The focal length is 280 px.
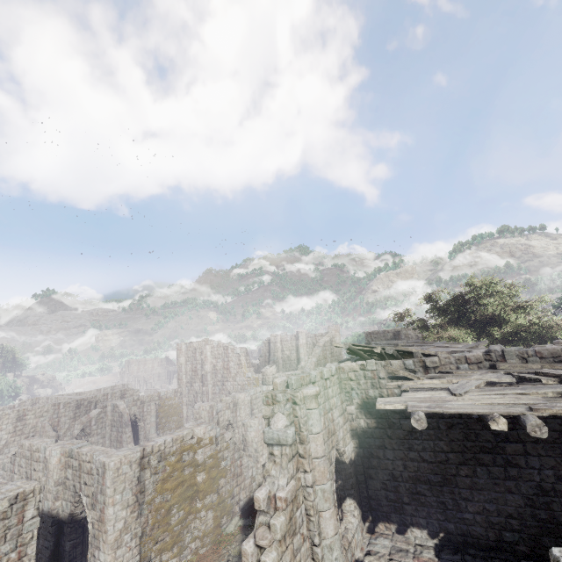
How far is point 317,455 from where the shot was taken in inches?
324

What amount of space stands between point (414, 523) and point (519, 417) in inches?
345

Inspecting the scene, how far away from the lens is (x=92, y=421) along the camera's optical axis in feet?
93.4

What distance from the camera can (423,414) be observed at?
6789 millimetres

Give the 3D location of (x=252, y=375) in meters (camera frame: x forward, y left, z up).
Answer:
(33.31, 3.38, -11.19)

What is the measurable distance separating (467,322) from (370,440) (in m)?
15.7

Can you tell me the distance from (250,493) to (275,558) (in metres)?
15.1

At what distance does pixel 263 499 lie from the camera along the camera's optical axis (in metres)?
7.05

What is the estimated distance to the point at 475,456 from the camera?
1091 centimetres

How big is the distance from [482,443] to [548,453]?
1945 millimetres

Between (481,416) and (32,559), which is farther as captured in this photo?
(32,559)

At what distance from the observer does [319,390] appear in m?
8.83

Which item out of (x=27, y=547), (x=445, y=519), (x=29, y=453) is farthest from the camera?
(x=29, y=453)

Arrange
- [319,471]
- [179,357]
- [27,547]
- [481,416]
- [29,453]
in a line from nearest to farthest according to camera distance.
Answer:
[481,416], [319,471], [27,547], [29,453], [179,357]

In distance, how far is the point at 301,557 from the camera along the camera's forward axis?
285 inches

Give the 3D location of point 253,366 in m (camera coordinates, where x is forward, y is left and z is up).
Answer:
(44.03, 4.33, -13.42)

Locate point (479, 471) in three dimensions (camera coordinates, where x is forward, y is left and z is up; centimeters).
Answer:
(1076, -761, -731)

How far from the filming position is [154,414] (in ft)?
110

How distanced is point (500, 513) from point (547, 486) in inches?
73.8

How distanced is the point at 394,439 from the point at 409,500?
2.35 metres

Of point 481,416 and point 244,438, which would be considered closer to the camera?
point 481,416

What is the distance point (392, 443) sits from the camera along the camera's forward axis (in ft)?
40.2
